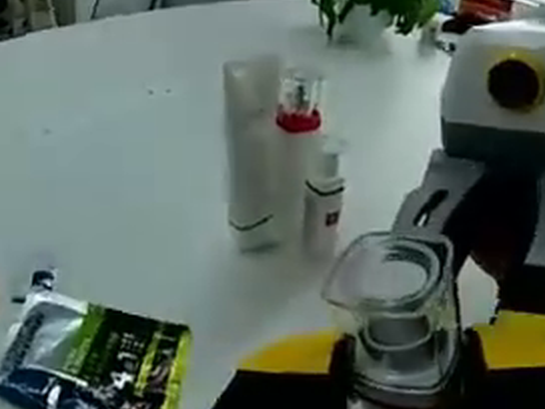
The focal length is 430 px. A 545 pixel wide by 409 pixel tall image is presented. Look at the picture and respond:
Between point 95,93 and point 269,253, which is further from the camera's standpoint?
point 95,93

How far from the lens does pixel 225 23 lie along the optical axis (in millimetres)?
1131

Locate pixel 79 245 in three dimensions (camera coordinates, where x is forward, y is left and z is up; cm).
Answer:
(40.5, 20.2, -4.8)

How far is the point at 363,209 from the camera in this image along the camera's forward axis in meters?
0.487

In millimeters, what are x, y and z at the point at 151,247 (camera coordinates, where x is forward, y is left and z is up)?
(416, 124, -45)

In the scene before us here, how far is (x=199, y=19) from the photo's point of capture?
115.0 centimetres

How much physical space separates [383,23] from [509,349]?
1117 mm

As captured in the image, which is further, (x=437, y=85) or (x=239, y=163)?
(x=437, y=85)

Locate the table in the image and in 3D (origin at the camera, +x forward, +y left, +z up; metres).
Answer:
(39, 179), at (0.483, 0.302, 0.018)

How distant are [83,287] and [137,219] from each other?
0.350ft

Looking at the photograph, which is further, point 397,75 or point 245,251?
point 397,75

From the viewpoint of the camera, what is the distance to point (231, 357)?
324 millimetres

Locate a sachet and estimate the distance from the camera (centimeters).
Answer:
(99,369), 29.8 centimeters

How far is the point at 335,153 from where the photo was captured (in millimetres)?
350

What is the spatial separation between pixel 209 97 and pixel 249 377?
65.6 centimetres

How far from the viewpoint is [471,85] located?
16.8cm

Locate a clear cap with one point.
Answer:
[393,299]

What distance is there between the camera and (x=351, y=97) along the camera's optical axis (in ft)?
2.497

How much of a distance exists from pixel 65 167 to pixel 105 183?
0.072 metres

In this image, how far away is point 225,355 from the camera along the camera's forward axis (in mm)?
325
